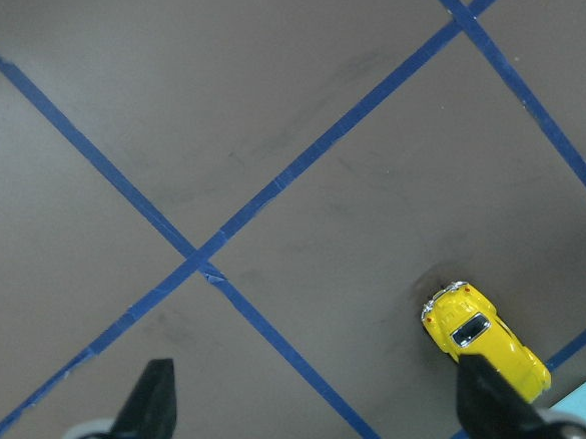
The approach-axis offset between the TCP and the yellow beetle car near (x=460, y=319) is 14.6 centimeters.
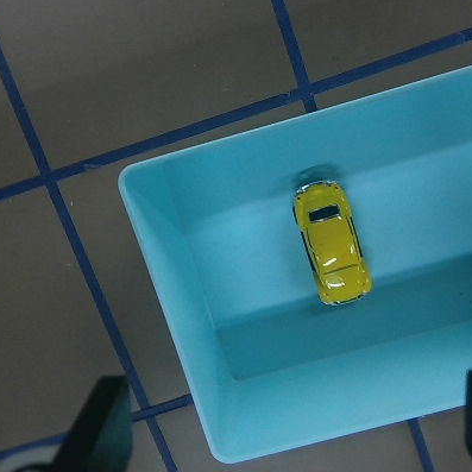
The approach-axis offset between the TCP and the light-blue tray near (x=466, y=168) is 32.0 centimeters.
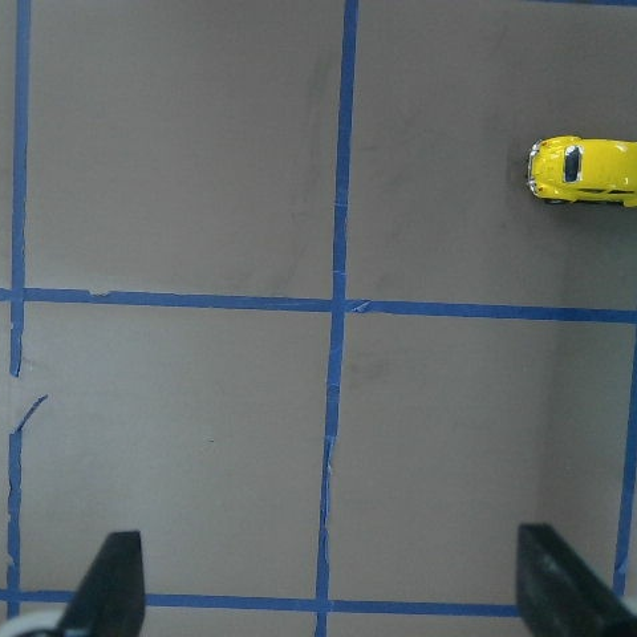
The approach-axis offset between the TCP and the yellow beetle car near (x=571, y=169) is 28.5 centimeters.
